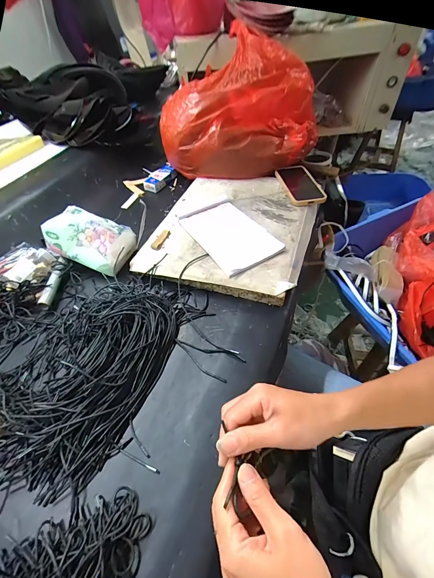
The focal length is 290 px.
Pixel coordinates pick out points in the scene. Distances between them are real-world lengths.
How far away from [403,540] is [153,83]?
1.38m

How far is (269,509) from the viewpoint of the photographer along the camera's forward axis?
22.4cm

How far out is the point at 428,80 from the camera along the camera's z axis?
1.33 metres

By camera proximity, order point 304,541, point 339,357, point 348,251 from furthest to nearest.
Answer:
point 339,357 → point 348,251 → point 304,541

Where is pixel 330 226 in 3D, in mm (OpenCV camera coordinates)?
(287, -158, 718)

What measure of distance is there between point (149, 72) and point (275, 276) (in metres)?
1.03

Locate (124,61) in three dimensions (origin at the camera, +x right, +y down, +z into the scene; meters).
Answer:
(-0.405, -0.998, 1.252)

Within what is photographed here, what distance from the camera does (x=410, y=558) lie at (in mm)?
236

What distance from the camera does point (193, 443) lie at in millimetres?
352

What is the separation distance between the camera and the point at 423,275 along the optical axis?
59.7cm

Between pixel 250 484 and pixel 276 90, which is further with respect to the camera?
pixel 276 90

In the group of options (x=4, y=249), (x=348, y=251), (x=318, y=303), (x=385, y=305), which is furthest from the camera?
(x=318, y=303)

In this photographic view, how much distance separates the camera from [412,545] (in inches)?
9.37

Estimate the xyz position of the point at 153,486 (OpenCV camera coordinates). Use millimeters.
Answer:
(-73, 226, 326)

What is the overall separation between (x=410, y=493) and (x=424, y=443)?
93mm

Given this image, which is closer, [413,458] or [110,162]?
[413,458]

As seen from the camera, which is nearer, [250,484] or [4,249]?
[250,484]

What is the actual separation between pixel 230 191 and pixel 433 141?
7.546 feet

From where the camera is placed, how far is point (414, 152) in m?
2.10

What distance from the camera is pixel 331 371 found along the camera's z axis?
546 mm

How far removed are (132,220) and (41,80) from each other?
80.9cm

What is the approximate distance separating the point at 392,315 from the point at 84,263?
653 millimetres

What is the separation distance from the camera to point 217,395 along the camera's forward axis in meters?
0.39
